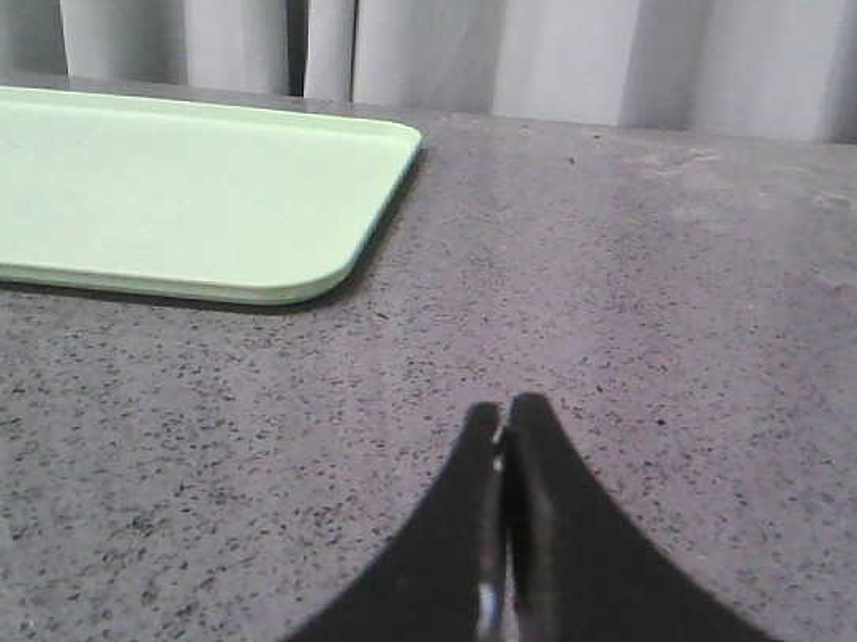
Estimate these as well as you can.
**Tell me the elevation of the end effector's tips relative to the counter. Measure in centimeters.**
About 8.9 cm

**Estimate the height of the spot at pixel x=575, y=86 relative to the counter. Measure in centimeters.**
About 3.0 cm

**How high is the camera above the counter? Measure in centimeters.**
About 16.5 cm

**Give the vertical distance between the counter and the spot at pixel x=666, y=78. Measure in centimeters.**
About 4.2 cm

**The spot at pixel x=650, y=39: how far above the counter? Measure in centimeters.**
About 7.2 cm

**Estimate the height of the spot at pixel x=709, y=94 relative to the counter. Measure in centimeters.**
About 3.2 cm

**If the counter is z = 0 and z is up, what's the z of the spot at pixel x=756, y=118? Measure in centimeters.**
About 1.6 cm

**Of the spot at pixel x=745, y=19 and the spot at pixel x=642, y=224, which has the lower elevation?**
The spot at pixel x=642, y=224

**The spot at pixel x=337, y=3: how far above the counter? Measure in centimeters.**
About 8.1 cm

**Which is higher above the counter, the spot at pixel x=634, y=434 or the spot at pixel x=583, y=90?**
The spot at pixel x=583, y=90

